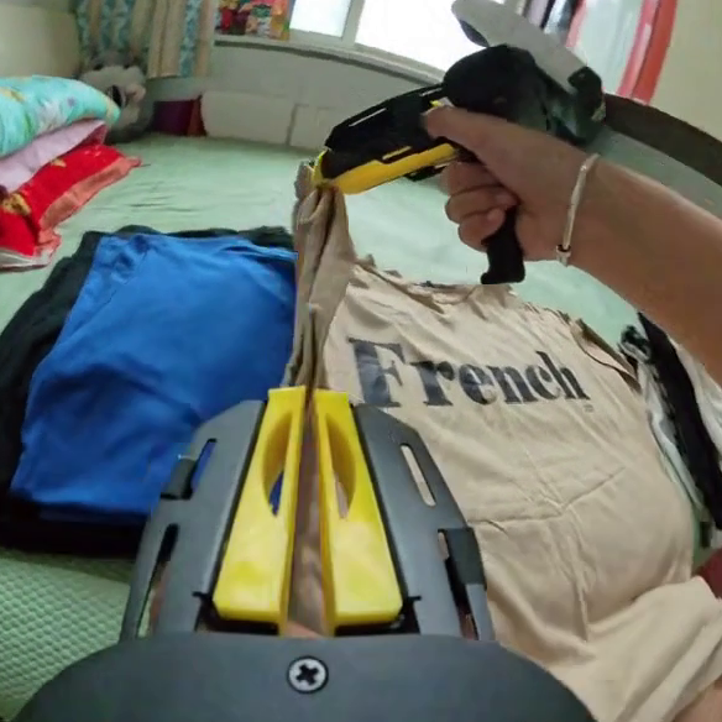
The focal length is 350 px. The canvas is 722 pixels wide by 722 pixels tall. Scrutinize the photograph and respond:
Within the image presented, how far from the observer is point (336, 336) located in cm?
39.7

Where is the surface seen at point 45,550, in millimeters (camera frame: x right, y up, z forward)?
(-236, -136, 162)

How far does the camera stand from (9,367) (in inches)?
7.70

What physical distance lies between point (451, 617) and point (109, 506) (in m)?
0.232

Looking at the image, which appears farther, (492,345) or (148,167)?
(148,167)

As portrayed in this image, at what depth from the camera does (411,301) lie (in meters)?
0.553

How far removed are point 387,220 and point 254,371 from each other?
709 millimetres

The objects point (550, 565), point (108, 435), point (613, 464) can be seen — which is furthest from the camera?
point (613, 464)

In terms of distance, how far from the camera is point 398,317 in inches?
19.92

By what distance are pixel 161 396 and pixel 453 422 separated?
0.307 m

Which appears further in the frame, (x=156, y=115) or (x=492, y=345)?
(x=156, y=115)

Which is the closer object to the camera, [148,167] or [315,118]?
[148,167]

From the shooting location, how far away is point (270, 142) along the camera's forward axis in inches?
56.73

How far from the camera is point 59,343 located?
227 millimetres

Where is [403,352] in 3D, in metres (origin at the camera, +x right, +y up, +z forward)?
(0.055, 0.011, 0.449)

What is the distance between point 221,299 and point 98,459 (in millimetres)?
193

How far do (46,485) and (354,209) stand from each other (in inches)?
35.01

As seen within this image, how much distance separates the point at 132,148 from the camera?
1009 mm

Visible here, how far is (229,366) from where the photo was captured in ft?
0.951

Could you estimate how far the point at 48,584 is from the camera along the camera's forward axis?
0.483 feet

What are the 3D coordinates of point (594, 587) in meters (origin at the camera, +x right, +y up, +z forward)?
(0.266, -0.232, 0.281)

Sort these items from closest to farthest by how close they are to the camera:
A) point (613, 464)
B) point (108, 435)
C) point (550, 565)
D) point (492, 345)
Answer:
point (108, 435) → point (550, 565) → point (613, 464) → point (492, 345)

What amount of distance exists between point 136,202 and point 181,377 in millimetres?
641
